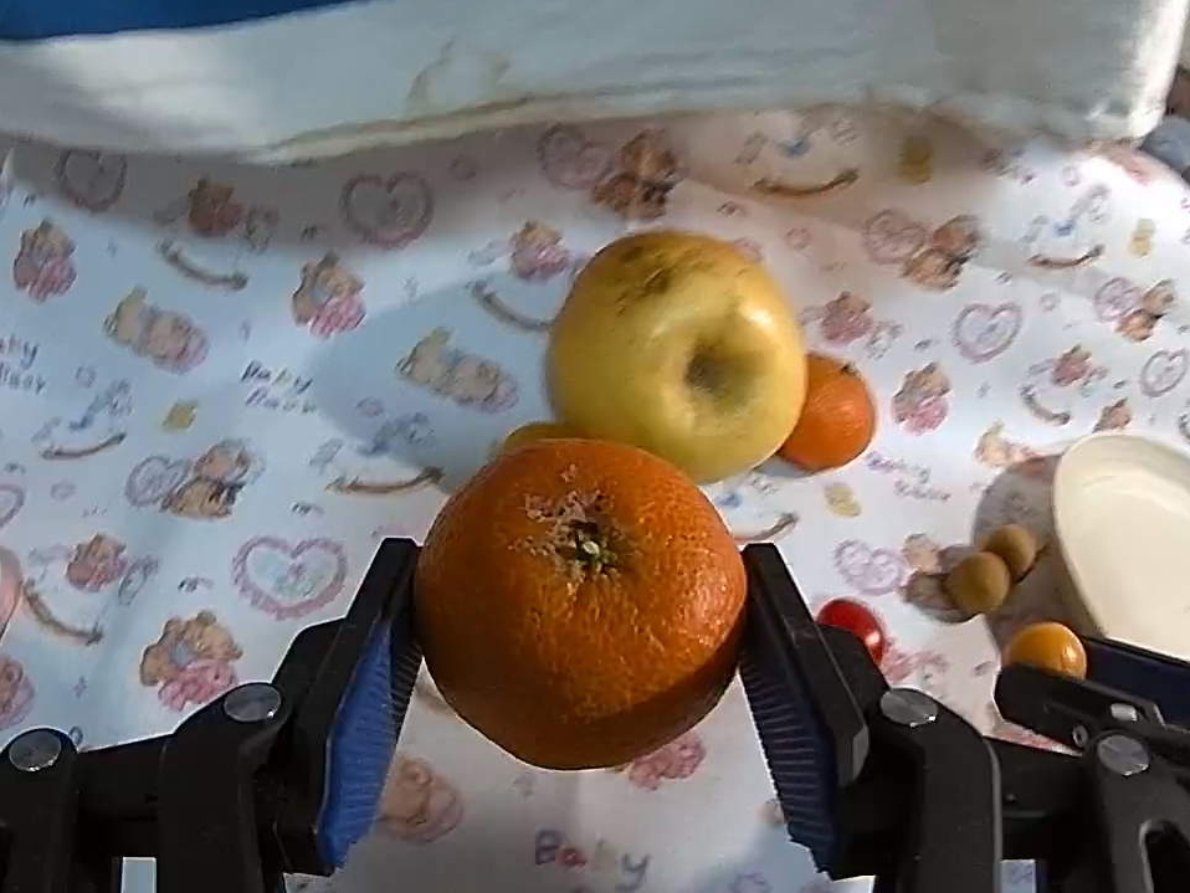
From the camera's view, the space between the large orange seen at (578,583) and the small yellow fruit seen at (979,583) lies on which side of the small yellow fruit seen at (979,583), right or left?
left
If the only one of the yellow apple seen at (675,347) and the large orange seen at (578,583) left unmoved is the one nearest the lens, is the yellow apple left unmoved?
no
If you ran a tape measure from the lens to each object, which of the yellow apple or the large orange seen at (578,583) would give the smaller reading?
the large orange
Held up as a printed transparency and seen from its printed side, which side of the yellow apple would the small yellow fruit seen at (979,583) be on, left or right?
right
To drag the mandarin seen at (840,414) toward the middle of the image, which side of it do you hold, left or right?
left
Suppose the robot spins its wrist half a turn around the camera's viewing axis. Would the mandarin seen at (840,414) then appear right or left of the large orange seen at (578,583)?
left
